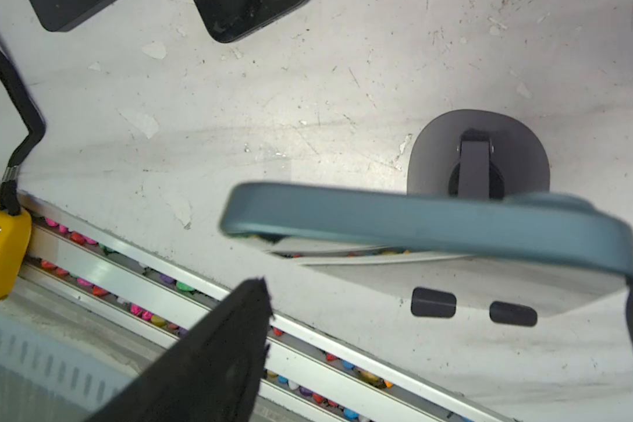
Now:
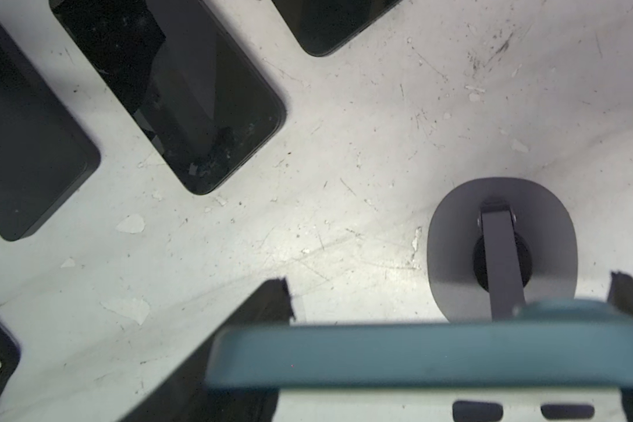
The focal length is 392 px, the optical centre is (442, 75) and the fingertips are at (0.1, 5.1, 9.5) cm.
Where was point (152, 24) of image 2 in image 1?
out of view
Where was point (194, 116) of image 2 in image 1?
out of view
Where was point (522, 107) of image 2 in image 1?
[538, 55]
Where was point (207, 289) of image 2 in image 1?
[211, 127]
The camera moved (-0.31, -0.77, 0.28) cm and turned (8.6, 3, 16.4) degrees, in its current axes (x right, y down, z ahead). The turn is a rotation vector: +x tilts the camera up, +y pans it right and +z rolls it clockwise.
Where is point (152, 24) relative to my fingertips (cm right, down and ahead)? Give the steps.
Same point in image 1: out of view, so can't triangulate
Estimated depth ≈ 22.7 cm
Right of the camera ≈ -16.8 cm
Down from the camera ≈ -2.7 cm
From the fingertips = (right, down, depth) − fingertips = (-16.8, -2.7, 22.7) − (0.1, 5.1, 9.5) = (-16.9, -7.8, 13.2) cm
Between the fingers? no
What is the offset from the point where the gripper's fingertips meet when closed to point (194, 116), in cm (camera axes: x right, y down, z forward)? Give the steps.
Same point in image 1: out of view, so can't triangulate
Estimated depth ≈ 22.5 cm
Right of the camera ≈ -14.2 cm
Down from the camera ≈ 2.2 cm
From the fingertips = (right, down, depth) − fingertips = (-14.2, 2.2, 22.5) − (0.1, 5.1, 9.5) = (-14.3, -2.9, 13.0) cm
Between the fingers? no
